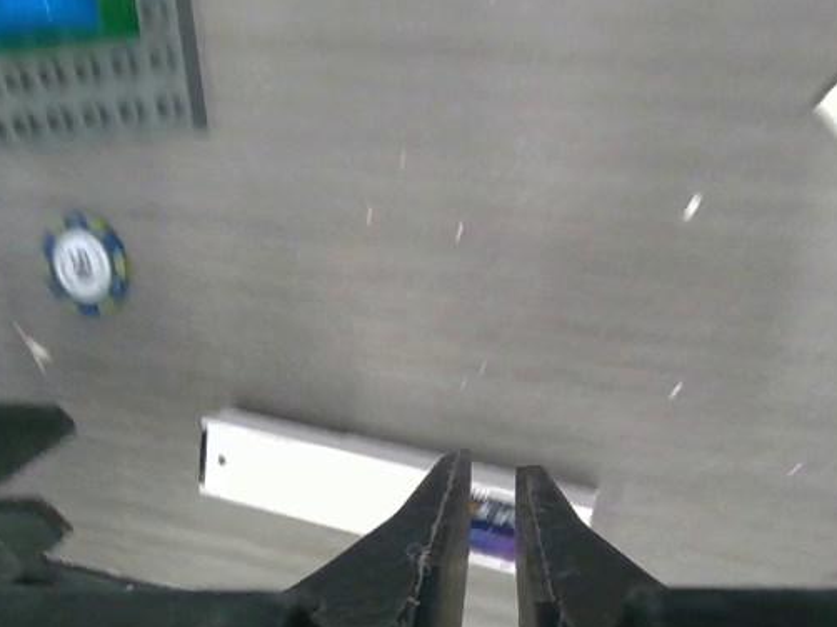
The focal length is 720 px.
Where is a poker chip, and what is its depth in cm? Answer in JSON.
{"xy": [85, 254], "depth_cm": 29.1}
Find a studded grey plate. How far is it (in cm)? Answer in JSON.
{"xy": [109, 87], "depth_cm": 26.5}
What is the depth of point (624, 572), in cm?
8.9
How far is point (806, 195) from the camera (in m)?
0.232
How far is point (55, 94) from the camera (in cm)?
27.0
